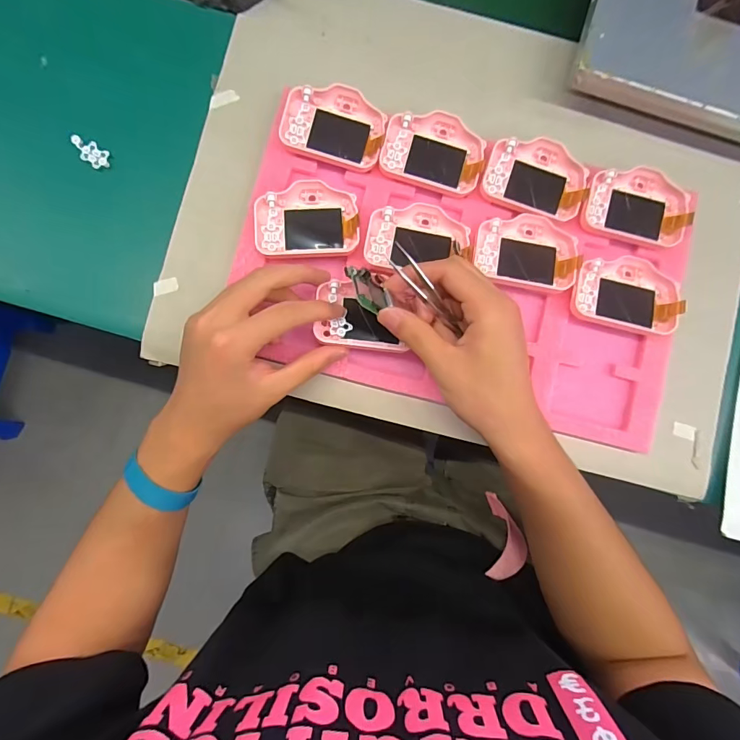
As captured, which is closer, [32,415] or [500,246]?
[500,246]

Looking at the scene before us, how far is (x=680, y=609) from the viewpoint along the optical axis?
110.4cm

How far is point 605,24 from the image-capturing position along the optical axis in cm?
33.9

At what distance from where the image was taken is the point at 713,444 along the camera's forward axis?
1.171 ft

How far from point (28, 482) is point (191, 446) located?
3.902 feet

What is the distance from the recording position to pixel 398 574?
1.298ft

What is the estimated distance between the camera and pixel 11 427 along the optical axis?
3.320 ft

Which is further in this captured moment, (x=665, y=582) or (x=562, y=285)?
(x=665, y=582)

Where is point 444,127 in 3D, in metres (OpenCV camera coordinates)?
(0.063, -0.206, 0.355)

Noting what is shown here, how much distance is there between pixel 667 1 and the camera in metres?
0.341

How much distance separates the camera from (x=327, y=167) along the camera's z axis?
358 mm

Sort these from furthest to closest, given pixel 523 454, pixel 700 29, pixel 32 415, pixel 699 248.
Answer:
pixel 32 415, pixel 699 248, pixel 700 29, pixel 523 454

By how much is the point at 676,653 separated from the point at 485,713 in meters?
0.192

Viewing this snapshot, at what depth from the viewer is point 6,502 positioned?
112.8cm

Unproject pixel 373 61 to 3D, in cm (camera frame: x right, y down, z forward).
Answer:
(0.3, -28.0, 38.0)

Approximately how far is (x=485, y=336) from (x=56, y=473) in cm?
134.0

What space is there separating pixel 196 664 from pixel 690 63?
59.4 centimetres

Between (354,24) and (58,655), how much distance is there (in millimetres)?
567

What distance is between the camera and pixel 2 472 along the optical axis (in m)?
1.123

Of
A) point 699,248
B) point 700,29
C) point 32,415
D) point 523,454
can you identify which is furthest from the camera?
point 32,415

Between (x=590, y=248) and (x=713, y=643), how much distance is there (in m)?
1.263

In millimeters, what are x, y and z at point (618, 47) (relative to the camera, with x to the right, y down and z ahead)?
(202, -262, 339)

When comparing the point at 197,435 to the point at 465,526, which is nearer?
the point at 197,435
